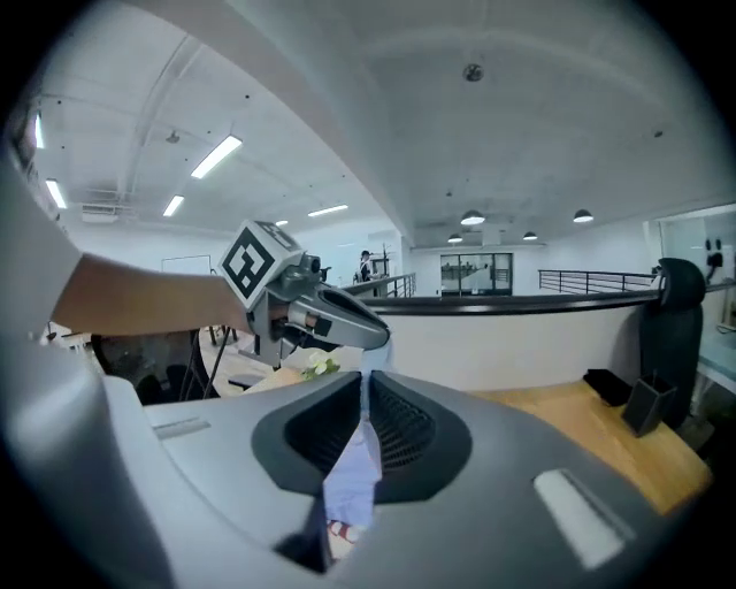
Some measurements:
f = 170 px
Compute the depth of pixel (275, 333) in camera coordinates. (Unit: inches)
6.8 inches
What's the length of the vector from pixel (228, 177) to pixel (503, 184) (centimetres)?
678.1 centimetres
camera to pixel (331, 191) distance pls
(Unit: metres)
4.582 metres
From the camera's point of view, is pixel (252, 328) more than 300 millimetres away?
no
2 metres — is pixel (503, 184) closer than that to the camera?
no
